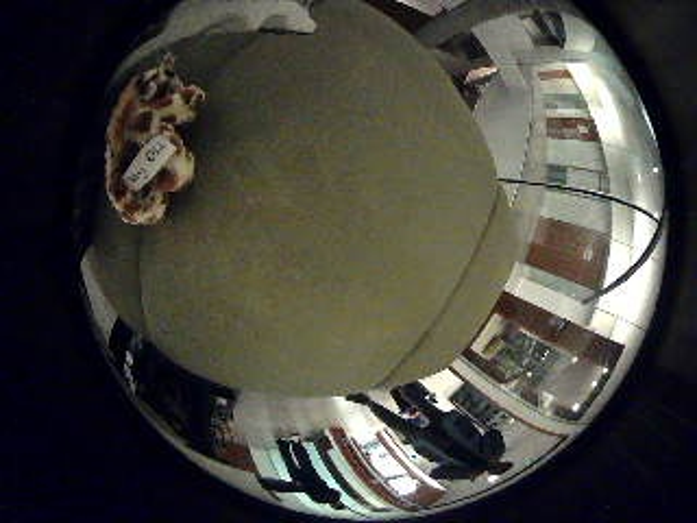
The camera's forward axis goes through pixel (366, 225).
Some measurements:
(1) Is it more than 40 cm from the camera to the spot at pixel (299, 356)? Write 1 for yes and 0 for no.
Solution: 0
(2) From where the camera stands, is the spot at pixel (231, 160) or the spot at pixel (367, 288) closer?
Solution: spot at pixel (231, 160)
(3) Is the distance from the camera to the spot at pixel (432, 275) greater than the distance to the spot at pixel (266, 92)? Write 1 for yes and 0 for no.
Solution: 1
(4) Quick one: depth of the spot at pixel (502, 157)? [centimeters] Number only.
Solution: 201.8
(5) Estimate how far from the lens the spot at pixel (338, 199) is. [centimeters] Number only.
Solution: 18.0
